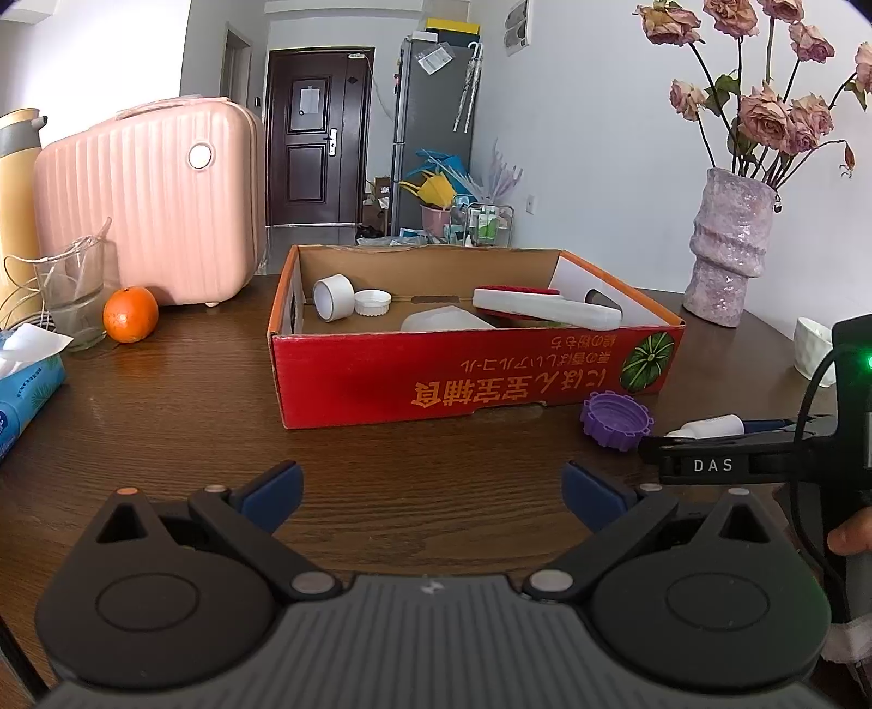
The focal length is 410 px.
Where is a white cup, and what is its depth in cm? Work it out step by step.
Location: (331, 294)
Edge pixels: (327, 277), (341, 318)
Size in pixels = √((341 - 327)² + (318 - 277)²) = 43 px
Real size ≈ 4.2 cm
Depth = focal length · real size / size in pixels = 410 · 4.2 / 43 = 40.0 cm
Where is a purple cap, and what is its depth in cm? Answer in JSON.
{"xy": [616, 422], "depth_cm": 26.6}
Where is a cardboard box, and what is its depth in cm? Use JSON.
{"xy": [352, 370], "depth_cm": 24.3}
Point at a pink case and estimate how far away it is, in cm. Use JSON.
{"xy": [189, 222], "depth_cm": 35.7}
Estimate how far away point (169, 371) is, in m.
0.304
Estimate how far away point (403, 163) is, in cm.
267.8
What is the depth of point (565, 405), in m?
0.309
